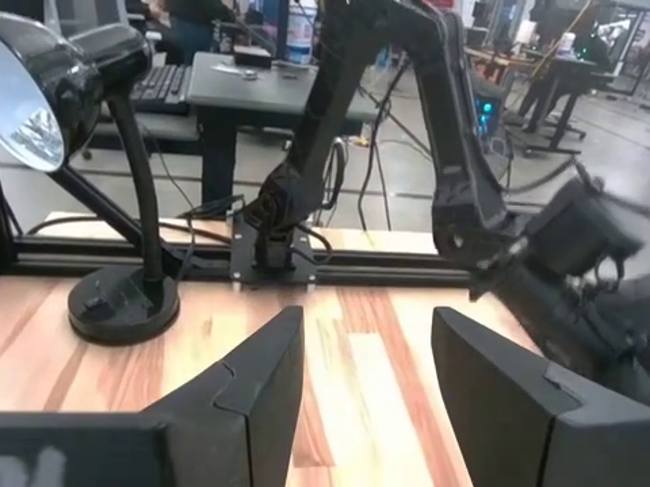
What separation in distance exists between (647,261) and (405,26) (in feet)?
10.261

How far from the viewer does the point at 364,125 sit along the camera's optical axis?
1.096 m

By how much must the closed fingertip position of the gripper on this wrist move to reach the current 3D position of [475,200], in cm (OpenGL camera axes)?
(12.4, 5.7, -28.3)

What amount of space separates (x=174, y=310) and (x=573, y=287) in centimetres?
43.4

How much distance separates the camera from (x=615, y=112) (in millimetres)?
4921

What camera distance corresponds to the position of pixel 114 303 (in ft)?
1.699

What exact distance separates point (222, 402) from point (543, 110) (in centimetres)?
501.5

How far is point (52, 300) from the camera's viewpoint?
0.545 m

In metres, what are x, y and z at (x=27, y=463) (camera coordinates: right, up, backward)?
(-0.025, -0.019, -0.037)

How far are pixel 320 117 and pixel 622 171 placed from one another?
483.3cm

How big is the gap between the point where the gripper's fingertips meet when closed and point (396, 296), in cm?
56.5

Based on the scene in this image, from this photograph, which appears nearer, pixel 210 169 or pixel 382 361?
pixel 382 361

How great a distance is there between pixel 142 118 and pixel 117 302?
2.071 ft

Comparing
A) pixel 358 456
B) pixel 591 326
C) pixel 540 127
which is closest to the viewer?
pixel 591 326

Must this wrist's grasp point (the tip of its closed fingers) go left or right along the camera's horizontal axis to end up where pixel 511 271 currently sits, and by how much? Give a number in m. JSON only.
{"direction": "right", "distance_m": 0.149}

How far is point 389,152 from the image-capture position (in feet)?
12.865

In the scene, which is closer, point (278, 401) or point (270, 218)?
point (278, 401)

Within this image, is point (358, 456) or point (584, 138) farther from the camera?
point (584, 138)

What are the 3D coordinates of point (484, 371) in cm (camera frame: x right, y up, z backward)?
(2.8, -2.3, -7.7)

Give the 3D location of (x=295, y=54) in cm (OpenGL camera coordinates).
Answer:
(-9.2, 59.1, -137.6)

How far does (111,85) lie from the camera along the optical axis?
0.407m

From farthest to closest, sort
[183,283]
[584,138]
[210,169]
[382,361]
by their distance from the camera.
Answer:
1. [584,138]
2. [210,169]
3. [183,283]
4. [382,361]

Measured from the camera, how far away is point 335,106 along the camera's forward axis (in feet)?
1.601

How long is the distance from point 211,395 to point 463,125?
1.265ft

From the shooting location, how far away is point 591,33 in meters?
4.003

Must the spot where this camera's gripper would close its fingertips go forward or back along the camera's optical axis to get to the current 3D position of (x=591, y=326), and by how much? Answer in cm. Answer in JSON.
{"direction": "forward", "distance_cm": 25.1}

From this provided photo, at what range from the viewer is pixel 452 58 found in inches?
15.50
